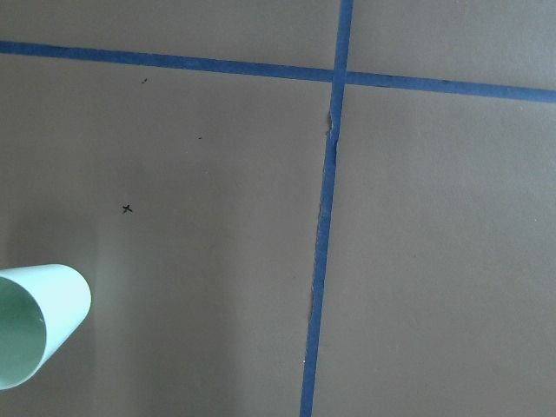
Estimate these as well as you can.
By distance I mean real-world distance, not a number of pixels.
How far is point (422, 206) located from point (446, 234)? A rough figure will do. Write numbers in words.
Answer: Thirty-two millimetres.
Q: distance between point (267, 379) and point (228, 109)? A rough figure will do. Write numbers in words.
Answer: Two hundred twenty-nine millimetres.
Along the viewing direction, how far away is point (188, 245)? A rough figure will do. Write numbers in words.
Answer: Three hundred thirty-five millimetres.
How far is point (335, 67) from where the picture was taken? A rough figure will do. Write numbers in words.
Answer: Three hundred twenty-seven millimetres.
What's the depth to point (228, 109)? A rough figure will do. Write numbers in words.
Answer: Three hundred twenty-nine millimetres.
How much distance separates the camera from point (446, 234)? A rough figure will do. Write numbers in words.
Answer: Three hundred thirty-five millimetres.
